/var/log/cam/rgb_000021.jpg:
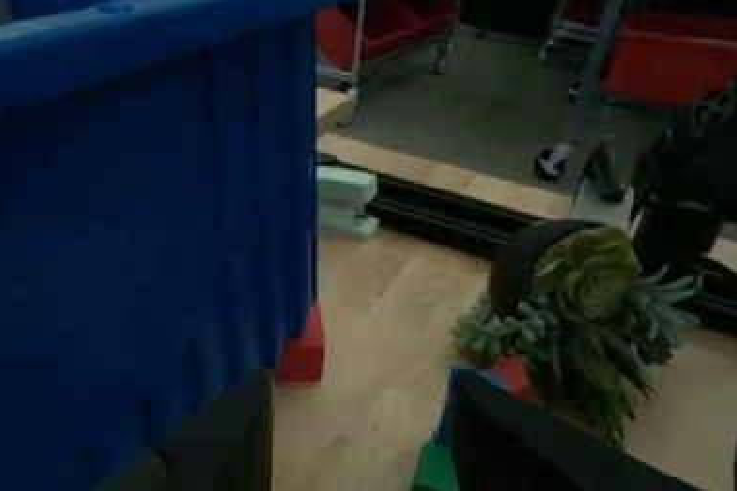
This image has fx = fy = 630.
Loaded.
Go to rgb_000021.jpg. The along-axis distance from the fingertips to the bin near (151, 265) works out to 113 mm.
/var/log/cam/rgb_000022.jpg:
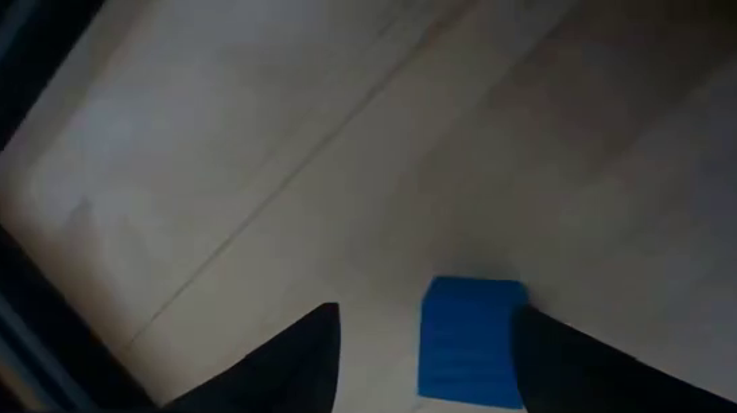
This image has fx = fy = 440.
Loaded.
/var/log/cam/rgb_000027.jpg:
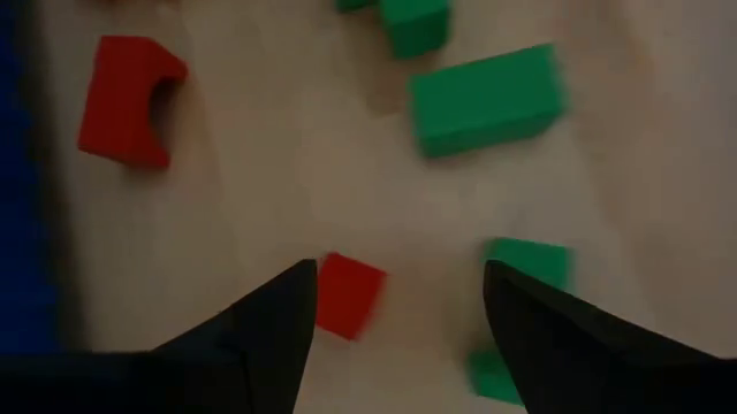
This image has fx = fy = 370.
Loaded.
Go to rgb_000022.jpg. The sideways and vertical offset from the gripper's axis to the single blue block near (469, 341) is 11 mm right and 10 mm down.
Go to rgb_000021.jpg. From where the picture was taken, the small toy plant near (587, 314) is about 382 mm away.
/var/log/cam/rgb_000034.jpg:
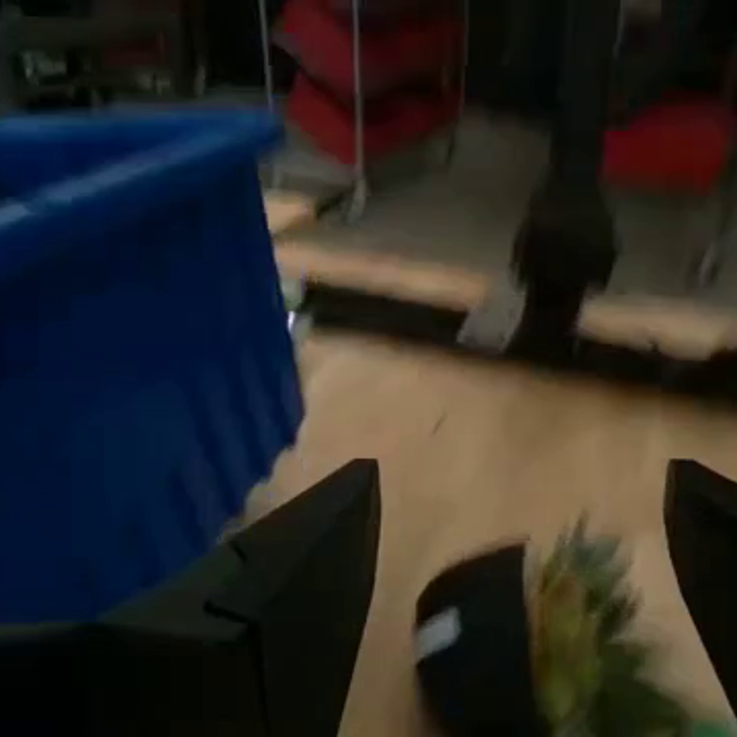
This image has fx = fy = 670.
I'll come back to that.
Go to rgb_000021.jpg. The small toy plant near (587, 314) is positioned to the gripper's right.
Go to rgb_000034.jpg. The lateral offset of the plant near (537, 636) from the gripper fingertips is 19 mm right.
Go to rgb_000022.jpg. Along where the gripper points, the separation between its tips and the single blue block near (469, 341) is 8 mm.
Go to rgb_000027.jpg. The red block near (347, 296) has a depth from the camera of 155 mm.
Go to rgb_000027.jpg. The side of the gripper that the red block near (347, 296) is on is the left.
